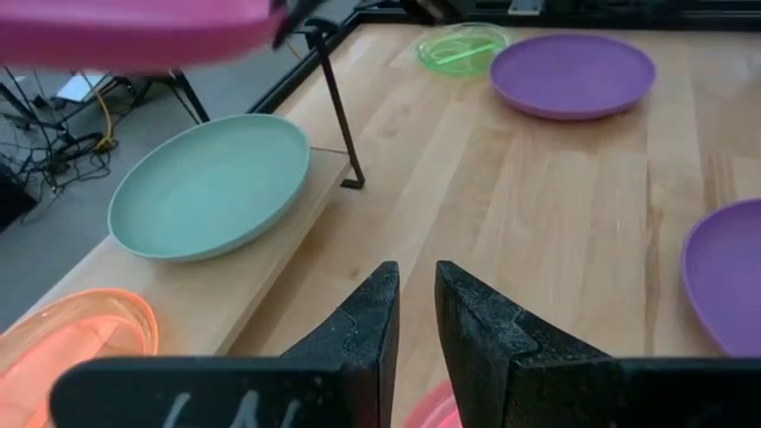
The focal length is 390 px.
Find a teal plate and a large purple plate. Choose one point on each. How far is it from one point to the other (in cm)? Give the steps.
Teal plate: at (209, 189), depth ≈ 39.4 cm
Large purple plate: at (566, 76), depth ≈ 51.8 cm
Difference in the image plane ≈ 45.6 cm
Depth difference = 51.8 - 39.4 = 12.4 cm
Distance = √(difference in the image plane² + depth difference²) = √(45.6² + 12.4²) = 47.3 cm
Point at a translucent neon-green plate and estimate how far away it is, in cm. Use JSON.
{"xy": [458, 48], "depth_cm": 62.1}
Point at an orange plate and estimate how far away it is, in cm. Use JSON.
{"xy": [96, 325], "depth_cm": 30.6}
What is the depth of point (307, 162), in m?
0.354
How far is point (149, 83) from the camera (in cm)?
278.0
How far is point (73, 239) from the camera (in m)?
1.843
